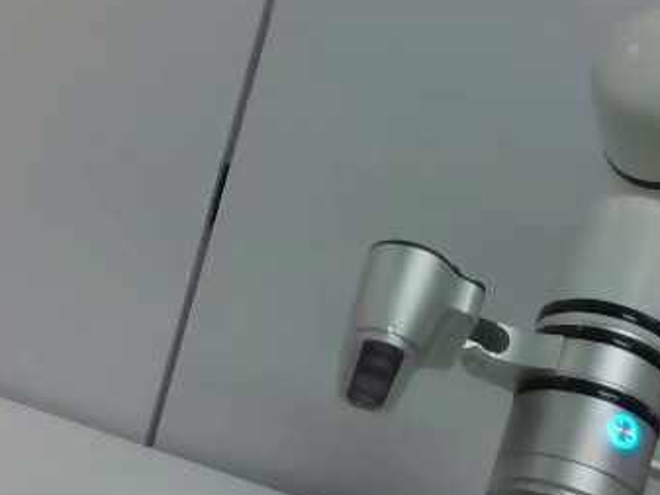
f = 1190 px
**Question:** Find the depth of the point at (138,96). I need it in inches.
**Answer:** Its depth is about 30.1 inches.

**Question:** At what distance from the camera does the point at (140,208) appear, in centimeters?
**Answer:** Somewhere near 77.8 centimeters.

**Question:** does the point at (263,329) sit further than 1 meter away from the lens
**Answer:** No

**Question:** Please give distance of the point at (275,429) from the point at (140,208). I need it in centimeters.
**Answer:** approx 17.3 centimeters

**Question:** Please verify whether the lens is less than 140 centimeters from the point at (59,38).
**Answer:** Yes

